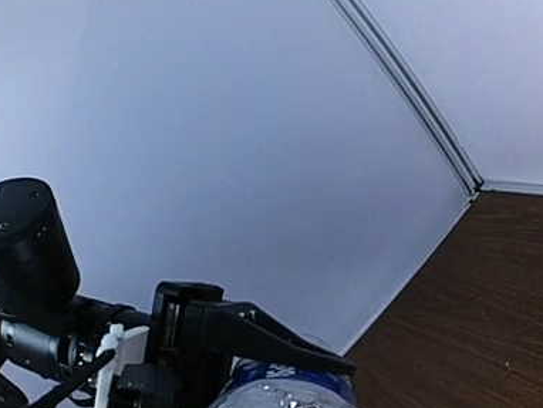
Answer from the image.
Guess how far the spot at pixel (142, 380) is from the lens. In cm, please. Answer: 16.7 cm.
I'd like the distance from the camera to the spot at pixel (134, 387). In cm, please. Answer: About 15.8 cm.
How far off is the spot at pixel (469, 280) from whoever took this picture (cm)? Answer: Estimated at 68.4 cm.
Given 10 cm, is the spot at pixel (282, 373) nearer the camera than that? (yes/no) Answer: no
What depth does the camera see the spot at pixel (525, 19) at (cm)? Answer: Depth: 52.6 cm.
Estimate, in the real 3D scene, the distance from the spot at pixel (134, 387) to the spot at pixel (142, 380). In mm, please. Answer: Best guess: 9 mm.
